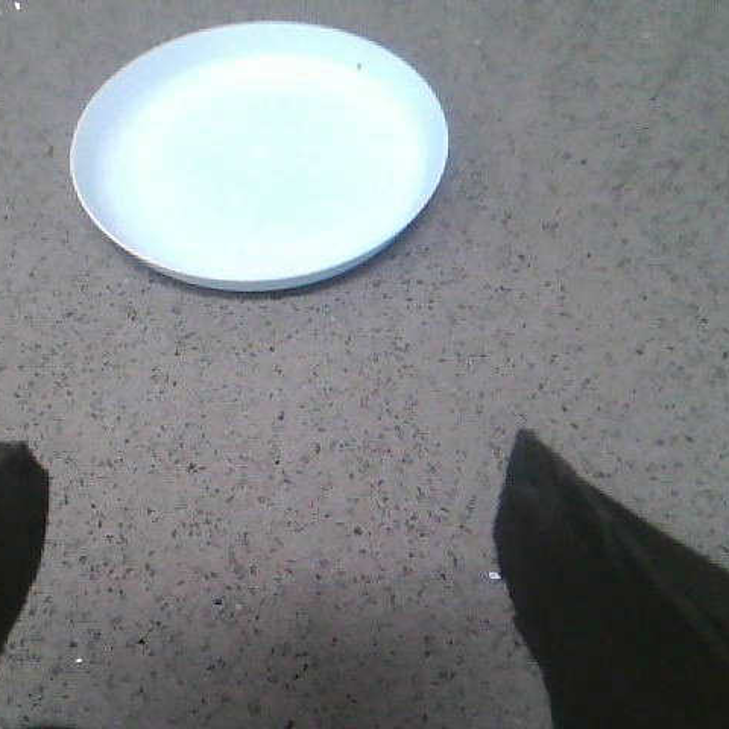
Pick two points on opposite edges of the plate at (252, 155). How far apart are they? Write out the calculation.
Actual span ≈ 18.1 cm
Edges: (70, 156), (445, 156)
Apparent span = 445 − 70 = 375 px
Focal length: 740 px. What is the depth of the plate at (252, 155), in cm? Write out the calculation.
Depth = focal length × actual span / apparent span = 740 × 18.1 / 375 = 35.7 cm
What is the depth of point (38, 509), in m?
0.10
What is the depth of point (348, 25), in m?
0.45
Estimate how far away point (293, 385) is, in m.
0.31
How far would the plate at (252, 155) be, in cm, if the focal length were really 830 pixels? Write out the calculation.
Depth = focal length × actual span / apparent span = 830 × 18.1 / 375 = 40.1 cm
